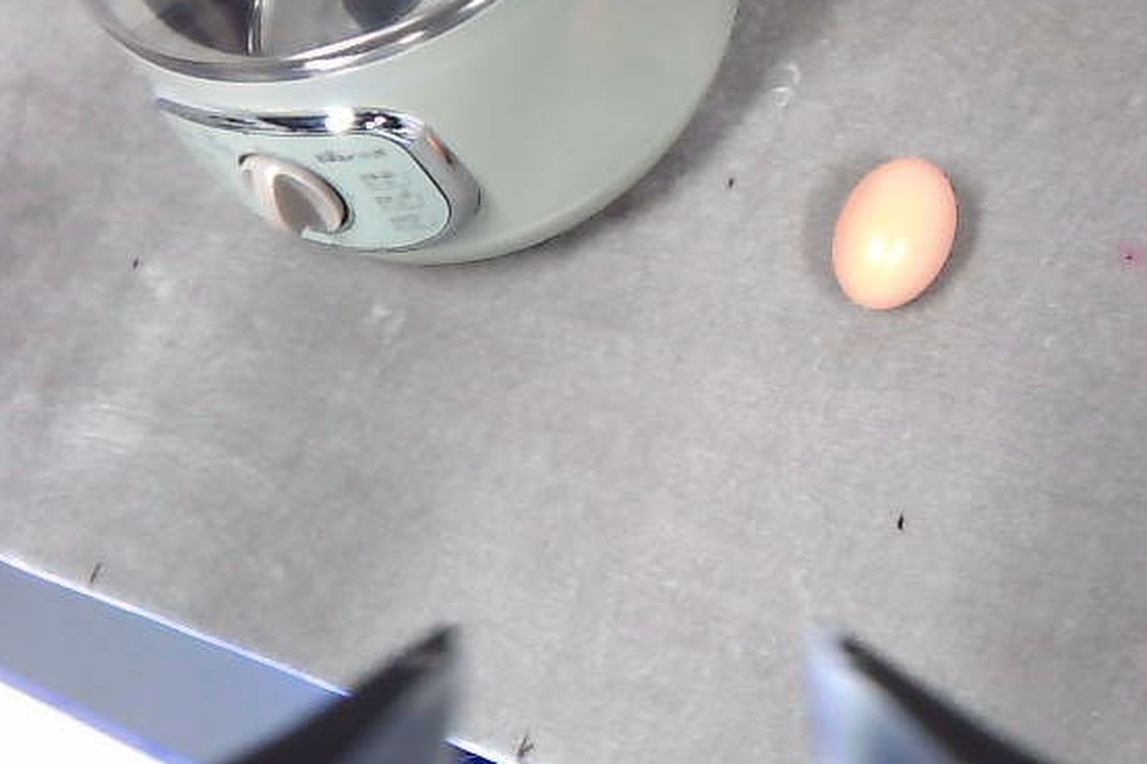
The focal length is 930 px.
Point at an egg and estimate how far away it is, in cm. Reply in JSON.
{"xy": [897, 222], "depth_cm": 34.1}
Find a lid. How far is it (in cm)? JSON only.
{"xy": [174, 34], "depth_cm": 32.4}
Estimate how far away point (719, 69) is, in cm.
39.6
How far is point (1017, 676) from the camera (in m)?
0.316
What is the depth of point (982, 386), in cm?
35.0
